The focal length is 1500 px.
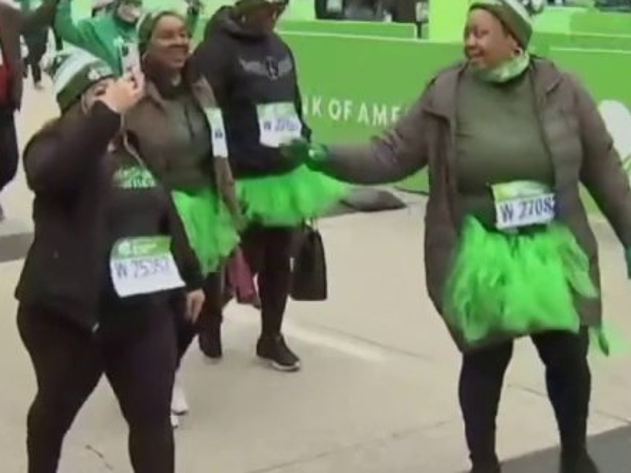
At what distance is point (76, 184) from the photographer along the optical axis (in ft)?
14.1

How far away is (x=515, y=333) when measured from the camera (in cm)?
450

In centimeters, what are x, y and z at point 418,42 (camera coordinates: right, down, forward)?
(71, -134, 1044)

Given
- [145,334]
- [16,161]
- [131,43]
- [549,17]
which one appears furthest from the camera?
[549,17]

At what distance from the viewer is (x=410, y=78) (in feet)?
34.7

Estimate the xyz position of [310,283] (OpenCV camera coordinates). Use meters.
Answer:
(-0.02, 0.20, 6.26)

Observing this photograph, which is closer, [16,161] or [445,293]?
[445,293]

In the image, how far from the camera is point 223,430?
584cm

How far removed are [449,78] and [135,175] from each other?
1.03 metres

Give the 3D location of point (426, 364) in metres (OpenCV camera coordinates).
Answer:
(0.50, 0.58, 6.77)

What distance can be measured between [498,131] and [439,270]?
468mm

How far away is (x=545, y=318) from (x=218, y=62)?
2188 mm

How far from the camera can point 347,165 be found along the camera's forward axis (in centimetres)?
467

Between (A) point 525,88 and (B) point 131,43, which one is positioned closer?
(A) point 525,88

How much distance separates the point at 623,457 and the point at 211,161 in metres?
1.85

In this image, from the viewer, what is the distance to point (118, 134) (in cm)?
440

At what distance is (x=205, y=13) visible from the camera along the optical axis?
369 inches

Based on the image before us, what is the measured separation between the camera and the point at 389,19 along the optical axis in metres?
18.3

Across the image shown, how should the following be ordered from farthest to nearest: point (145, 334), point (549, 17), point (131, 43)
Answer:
1. point (549, 17)
2. point (131, 43)
3. point (145, 334)

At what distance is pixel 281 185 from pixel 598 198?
1.72 metres

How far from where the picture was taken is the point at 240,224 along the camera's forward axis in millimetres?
5606

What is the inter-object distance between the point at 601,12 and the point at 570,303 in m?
13.7
